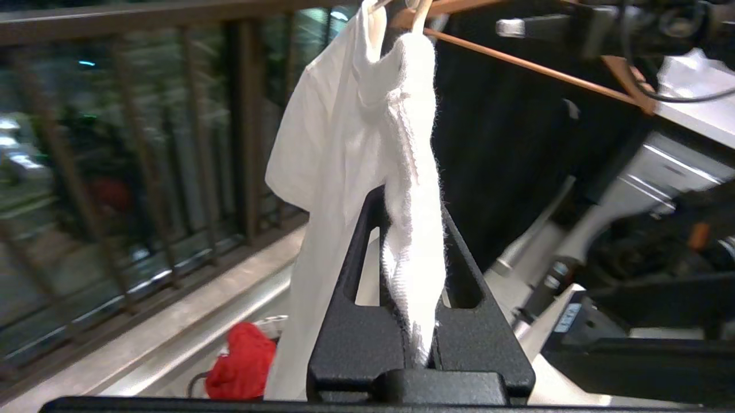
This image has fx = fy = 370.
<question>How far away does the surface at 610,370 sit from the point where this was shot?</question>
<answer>262 mm.</answer>
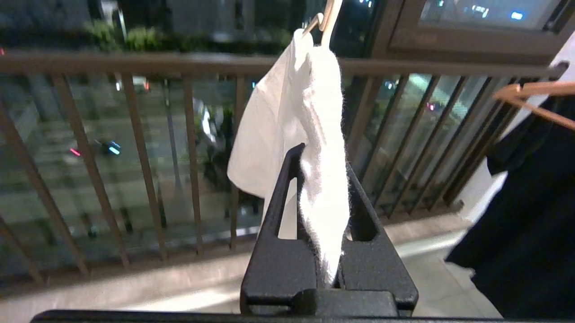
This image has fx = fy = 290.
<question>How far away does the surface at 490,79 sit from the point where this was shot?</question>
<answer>1091 mm.</answer>
